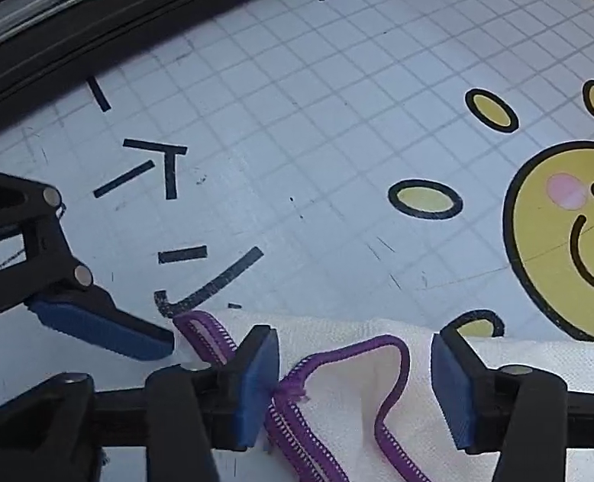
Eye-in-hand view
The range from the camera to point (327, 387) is 20.6 centimeters.
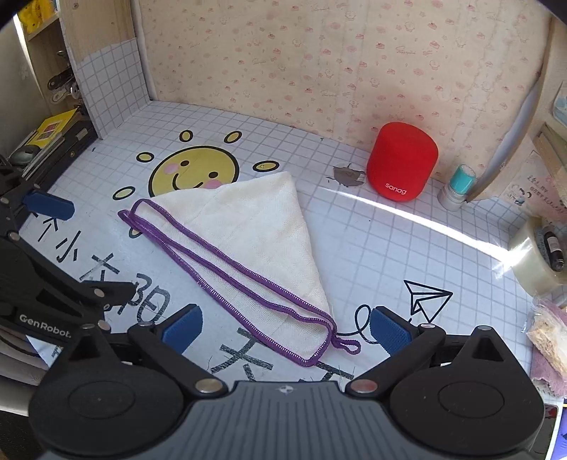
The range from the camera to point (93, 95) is 28.8 centimeters.
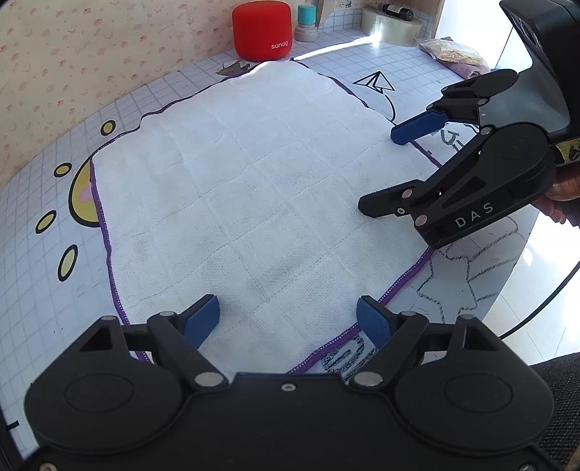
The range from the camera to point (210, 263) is 17.1 centimeters.
